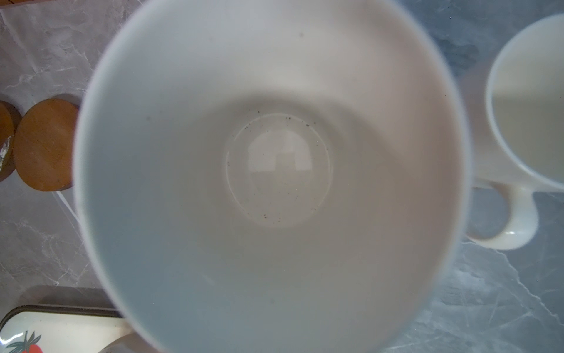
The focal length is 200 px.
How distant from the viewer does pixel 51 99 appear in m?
0.252

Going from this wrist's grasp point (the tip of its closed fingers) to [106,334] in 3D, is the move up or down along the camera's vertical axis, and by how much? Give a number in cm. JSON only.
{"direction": "down", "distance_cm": 12.5}

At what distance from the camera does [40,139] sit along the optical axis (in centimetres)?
24.9

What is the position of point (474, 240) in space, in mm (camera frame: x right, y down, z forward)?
(121, 39, 120)

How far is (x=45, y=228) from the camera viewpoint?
0.252m

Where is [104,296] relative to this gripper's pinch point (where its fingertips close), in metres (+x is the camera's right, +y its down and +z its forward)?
(-0.202, 0.089, 0.141)

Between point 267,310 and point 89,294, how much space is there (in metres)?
0.291

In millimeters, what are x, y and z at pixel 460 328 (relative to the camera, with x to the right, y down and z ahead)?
(175, 139, 187)

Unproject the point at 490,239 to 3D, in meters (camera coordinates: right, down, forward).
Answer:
(0.122, 0.036, 0.112)

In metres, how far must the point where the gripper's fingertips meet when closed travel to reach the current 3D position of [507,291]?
0.242

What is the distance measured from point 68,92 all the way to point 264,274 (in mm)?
352

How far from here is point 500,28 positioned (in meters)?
0.201

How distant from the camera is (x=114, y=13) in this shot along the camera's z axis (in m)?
0.263

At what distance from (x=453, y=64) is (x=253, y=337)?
283 mm

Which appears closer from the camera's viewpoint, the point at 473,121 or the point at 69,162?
the point at 473,121

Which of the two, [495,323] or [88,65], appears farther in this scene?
[88,65]

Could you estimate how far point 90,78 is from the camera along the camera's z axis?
0.853 ft

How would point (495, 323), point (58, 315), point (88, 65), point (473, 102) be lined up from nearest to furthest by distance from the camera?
point (473, 102)
point (495, 323)
point (58, 315)
point (88, 65)

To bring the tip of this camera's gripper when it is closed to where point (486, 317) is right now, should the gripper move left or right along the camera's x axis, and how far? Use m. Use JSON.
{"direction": "right", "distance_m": 0.199}

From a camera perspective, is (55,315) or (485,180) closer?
(485,180)

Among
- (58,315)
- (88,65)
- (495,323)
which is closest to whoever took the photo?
(495,323)

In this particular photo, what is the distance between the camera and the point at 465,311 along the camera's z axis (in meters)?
0.187

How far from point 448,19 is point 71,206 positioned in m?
0.482

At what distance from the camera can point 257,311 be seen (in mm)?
70

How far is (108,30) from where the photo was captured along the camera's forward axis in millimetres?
263

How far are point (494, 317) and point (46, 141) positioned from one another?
52.1 centimetres

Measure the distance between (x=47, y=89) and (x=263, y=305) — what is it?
1.280ft
